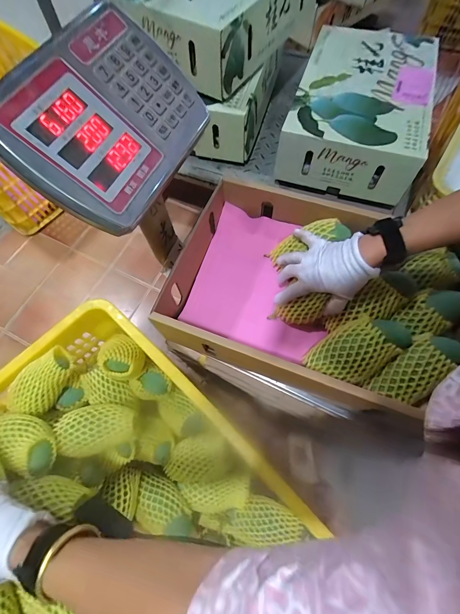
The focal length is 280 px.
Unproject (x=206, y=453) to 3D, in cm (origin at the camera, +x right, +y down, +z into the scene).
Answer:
(-3.9, 24.7, 47.7)

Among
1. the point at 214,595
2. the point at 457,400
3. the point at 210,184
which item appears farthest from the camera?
the point at 210,184

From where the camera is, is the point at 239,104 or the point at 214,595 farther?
the point at 239,104

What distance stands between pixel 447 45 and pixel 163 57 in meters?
1.353

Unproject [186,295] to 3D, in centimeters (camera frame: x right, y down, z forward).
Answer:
(-7.5, -2.0, 48.6)

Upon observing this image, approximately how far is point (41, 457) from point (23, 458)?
0.023m

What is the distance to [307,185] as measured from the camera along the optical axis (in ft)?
2.200

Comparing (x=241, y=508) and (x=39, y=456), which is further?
(x=241, y=508)

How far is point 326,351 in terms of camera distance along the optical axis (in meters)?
0.397

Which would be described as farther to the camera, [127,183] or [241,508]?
[241,508]

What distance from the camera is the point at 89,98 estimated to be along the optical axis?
309mm

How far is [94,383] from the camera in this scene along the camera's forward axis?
478 mm

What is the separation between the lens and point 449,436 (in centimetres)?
19.3

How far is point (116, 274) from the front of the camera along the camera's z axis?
0.891 m

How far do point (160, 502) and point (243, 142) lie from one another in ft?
2.488

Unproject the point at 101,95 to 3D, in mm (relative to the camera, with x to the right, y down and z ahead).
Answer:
(-143, -235, 315)

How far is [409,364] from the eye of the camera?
0.362 metres

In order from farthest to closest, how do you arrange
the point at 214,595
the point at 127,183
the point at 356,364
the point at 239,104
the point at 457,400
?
the point at 239,104
the point at 356,364
the point at 127,183
the point at 457,400
the point at 214,595

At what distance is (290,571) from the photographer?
17.4cm

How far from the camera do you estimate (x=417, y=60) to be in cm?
64.1

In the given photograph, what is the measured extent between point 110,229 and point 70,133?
0.103 meters

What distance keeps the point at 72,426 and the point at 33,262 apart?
68.1cm

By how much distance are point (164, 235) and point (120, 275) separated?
0.452 m
